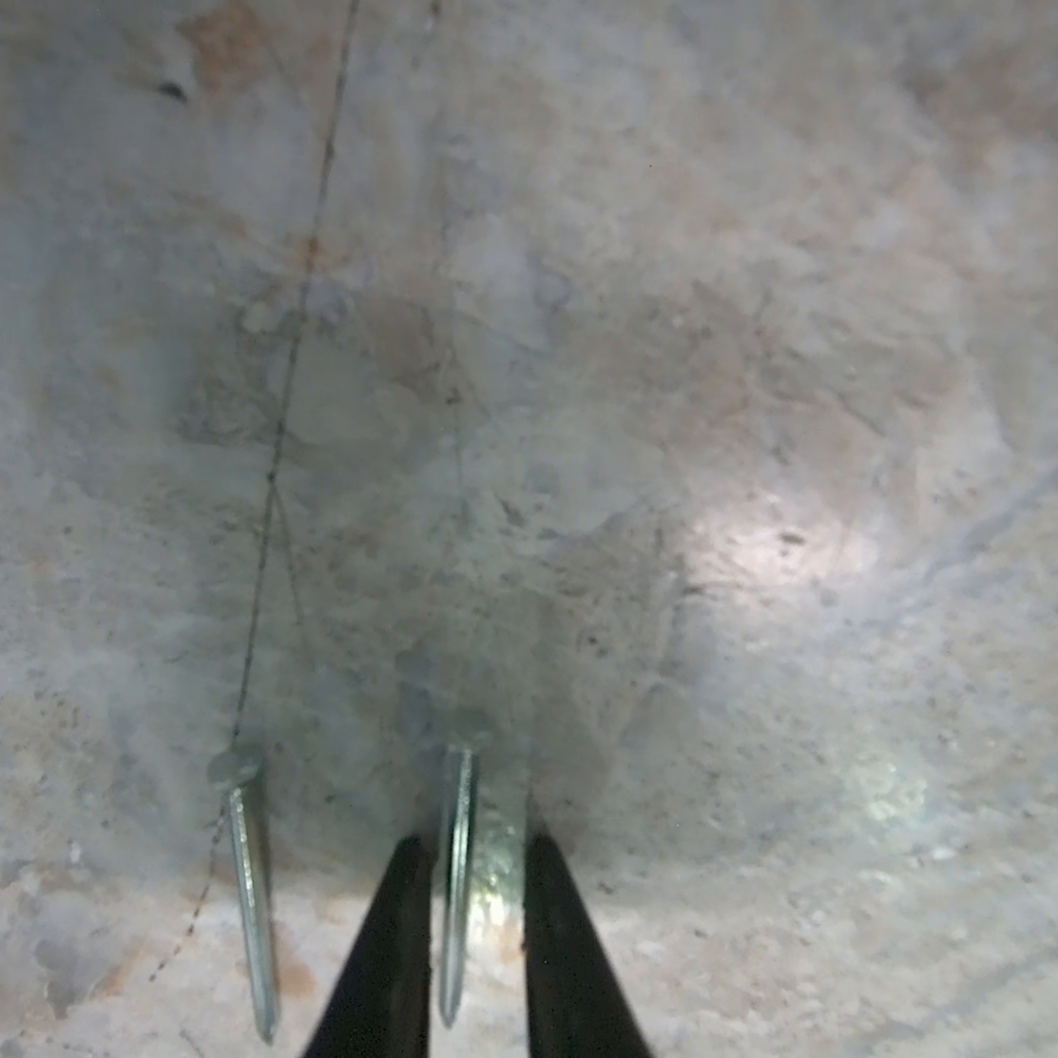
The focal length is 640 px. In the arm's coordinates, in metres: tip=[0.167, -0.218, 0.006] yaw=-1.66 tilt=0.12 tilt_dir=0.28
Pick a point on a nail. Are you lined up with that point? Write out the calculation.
Nail: pixel (455, 885)
Going straight down, the gripper lands at: (474, 862)
Offset right in the image: about -0.004 m
Offset up in the image: about -0.004 m
Image right, in the arm's axes = (cos(yaw), sin(yaw)) = (cos(-1.66), sin(-1.66)) = (-0.089, -0.996)
Image up, in the arm's axes = (-sin(yaw), cos(yaw)) = (0.996, -0.089)
Move = offset right * image right + offset up * image up = -0.004 * (-0.089, -0.996) + (-0.004) * (0.996, -0.089) = (-0.004, 0.004) m
Target = tip + move = (0.167, -0.218) + (-0.004, 0.004) = (0.163, -0.214) m
Length of the move = sqrt((-0.004)^2 + 0.004^2) = 0.006 m
Lined up (within 0.02 m)? 0.006 < 0.02, so yes
